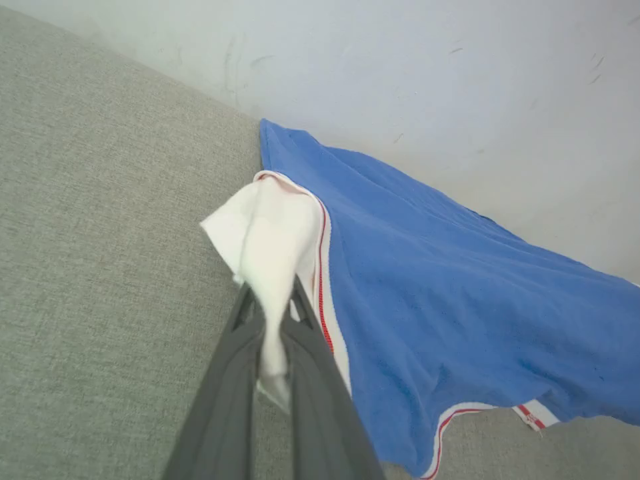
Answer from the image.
farthest of the point at (80, 293) and the point at (230, 367) ... the point at (80, 293)
nearer to lens (the point at (247, 147) / the point at (31, 255)) ... the point at (31, 255)
camera-to-point at (89, 124) distance ... 0.205 metres
3D distance between the point at (247, 147) and the point at (591, 99) ... 0.460 metres
the point at (97, 290) depth estimate ... 0.154 metres
